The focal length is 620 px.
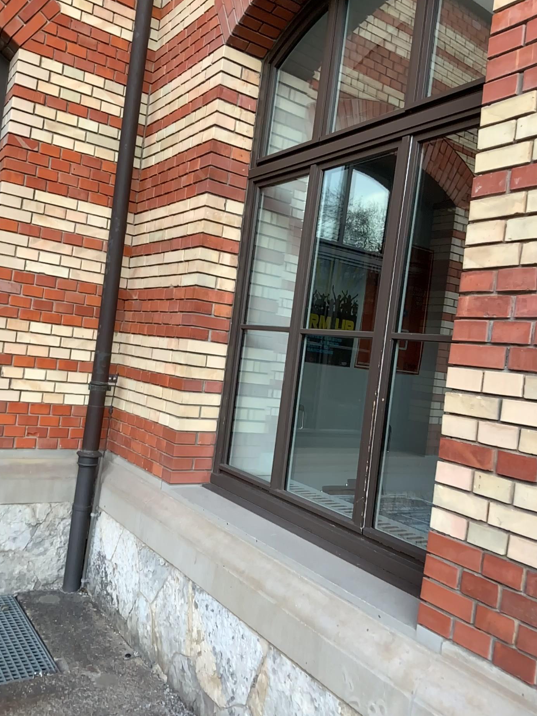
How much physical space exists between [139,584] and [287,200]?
2.25 m

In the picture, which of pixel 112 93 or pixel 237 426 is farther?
pixel 112 93

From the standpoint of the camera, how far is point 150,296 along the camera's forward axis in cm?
368

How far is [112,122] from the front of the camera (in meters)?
3.87

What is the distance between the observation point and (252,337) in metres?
3.54

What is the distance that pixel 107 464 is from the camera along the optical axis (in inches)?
149

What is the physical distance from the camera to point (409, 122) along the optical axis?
242cm

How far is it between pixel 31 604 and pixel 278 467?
1690 millimetres

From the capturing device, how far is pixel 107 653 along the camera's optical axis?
3035mm

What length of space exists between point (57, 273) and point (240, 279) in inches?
47.1

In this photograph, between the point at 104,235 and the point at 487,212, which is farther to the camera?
the point at 104,235

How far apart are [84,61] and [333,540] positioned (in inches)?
125

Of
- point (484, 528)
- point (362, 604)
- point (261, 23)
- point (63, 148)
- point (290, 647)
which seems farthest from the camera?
point (63, 148)

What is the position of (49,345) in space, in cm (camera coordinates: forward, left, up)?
(377, 134, 7)

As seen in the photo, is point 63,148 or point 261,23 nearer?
point 261,23

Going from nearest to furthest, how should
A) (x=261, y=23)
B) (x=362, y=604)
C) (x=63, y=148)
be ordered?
(x=362, y=604) → (x=261, y=23) → (x=63, y=148)

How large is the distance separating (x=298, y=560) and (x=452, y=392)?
0.97m

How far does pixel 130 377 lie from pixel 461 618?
2.50 metres

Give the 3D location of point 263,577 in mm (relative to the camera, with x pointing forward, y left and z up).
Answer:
(2395, 17, -850)

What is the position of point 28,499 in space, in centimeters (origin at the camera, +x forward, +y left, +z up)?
(372, 144, -85)

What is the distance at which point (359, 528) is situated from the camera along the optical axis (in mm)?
2461

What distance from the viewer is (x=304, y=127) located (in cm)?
360

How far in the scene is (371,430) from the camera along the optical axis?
95.8 inches
